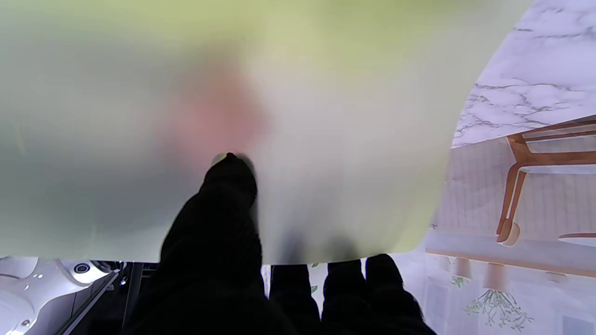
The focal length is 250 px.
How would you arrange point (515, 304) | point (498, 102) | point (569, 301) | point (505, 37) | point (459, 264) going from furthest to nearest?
point (459, 264) > point (515, 304) > point (569, 301) > point (498, 102) > point (505, 37)

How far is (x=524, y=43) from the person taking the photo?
18.1 centimetres

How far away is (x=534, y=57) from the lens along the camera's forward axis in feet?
0.634

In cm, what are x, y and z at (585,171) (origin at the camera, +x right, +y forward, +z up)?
(48.1, 40.9, 1.1)

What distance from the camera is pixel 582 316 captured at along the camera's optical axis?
384 mm

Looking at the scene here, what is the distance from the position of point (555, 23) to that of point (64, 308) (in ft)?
15.253

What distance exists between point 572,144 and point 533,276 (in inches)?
9.26

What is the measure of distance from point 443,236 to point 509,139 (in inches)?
9.17

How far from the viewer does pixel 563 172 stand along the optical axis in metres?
0.428

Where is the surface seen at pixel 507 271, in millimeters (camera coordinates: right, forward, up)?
(405, 473, -175)

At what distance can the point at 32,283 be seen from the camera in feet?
0.754

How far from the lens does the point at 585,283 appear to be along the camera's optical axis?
39.1 cm

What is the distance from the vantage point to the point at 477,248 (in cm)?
51.6

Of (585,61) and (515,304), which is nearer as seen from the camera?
(585,61)

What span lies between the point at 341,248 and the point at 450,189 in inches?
20.79

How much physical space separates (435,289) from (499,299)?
0.386ft

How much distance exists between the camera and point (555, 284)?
418 mm

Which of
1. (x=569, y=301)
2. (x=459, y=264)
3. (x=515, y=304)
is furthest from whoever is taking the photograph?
(x=459, y=264)

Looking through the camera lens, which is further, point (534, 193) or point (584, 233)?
point (534, 193)

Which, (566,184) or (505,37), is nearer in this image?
(505,37)

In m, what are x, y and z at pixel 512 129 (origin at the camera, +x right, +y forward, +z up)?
(0.278, 0.319, 0.061)

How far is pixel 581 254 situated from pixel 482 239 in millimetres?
139

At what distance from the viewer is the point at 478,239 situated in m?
0.516
